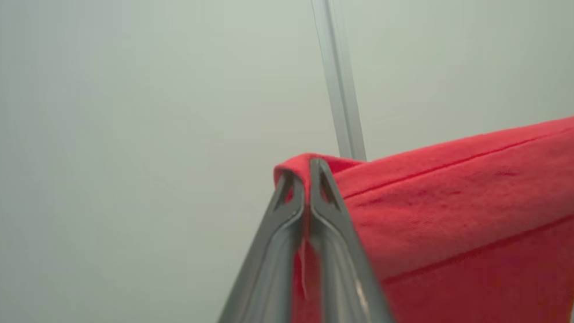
Prompt: Estimate the true distance between the spot at pixel x=499, y=62 and the spot at pixel x=120, y=66.
1: 210 mm
2: 449 mm
3: 2064 mm
4: 963 mm
Response: 4

Prompt: Work out how far the spot at pixel x=187, y=274 is from the camera's viewpoint.
1: 362 mm
2: 643 mm
Response: 2

Prompt: please estimate depth for the spot at pixel x=503, y=35
1: 741 mm
2: 203 mm
3: 481 mm
4: 313 mm
Response: 1

Prompt: What's farther from the viewpoint: the spot at pixel x=451, y=11 or the spot at pixel x=95, y=249?
1: the spot at pixel x=95, y=249
2: the spot at pixel x=451, y=11
Response: 2

Prompt: Give me the range from the camera to the spot at pixel x=499, y=62.
1: 749 mm
2: 440 mm
Response: 1

Prompt: What's the z-distance of the spot at pixel x=120, y=66 from the camera?
1: 595 mm
2: 1047 mm
3: 338 mm
4: 192 mm
Response: 1

